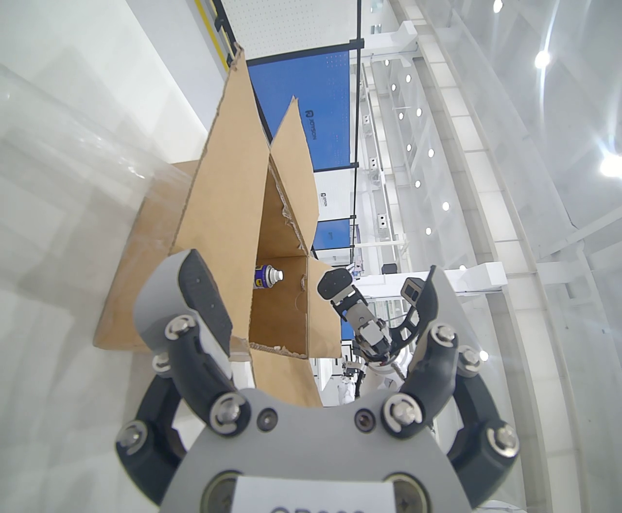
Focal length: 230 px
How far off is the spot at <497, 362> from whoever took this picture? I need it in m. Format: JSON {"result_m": 5.44}
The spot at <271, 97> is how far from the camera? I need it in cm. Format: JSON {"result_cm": 233}
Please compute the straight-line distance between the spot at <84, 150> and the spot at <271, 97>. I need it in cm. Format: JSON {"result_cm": 262}
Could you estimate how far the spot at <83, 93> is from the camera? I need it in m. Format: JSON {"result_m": 0.21}
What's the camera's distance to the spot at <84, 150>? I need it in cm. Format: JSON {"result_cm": 22}
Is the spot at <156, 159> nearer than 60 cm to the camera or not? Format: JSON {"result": true}
